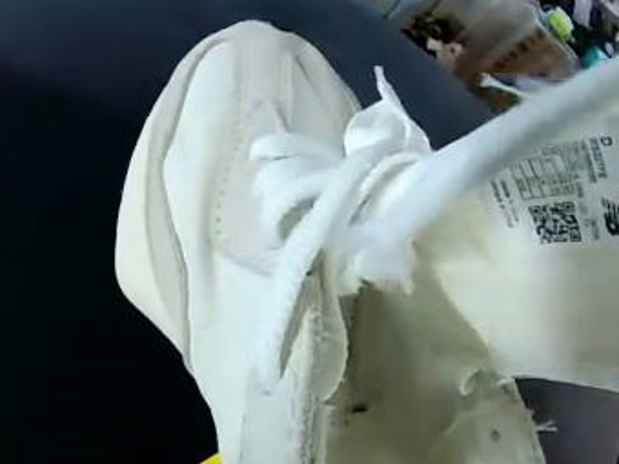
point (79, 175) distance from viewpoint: 18.4 centimetres
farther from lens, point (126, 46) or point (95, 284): point (126, 46)
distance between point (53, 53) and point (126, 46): 5.2 centimetres
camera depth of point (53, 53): 20.1 centimetres
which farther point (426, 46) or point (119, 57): point (426, 46)
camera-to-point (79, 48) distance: 21.2 centimetres
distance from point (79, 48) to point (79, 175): 10.8 centimetres
